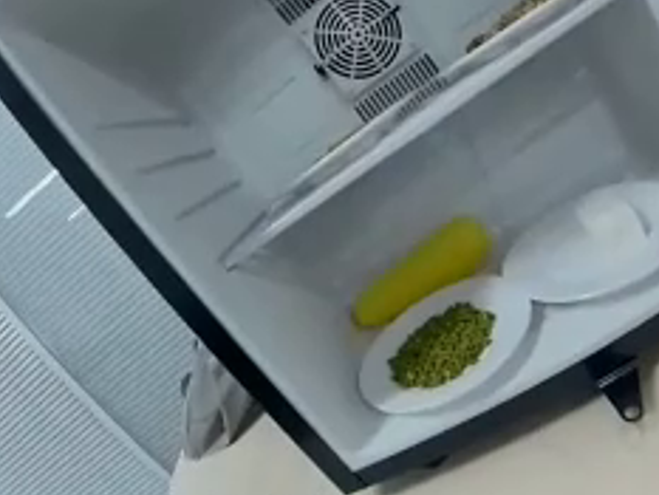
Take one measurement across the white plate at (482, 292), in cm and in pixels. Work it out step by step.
Physical size ≈ 14.5 cm
Opposite edges: (366, 394), (526, 298)
Apparent size = √((526 − 366)² + (394 − 298)²) = 187 px
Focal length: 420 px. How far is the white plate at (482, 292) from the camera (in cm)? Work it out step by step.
Distance = focal length × physical size / apparent size = 420 × 14.5 / 187 = 32.6 cm
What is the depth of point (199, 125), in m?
0.409
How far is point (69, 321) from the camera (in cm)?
126.0
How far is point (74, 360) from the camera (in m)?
1.290
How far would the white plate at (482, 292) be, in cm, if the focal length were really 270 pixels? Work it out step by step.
Distance = focal length × physical size / apparent size = 270 × 14.5 / 187 = 20.9 cm
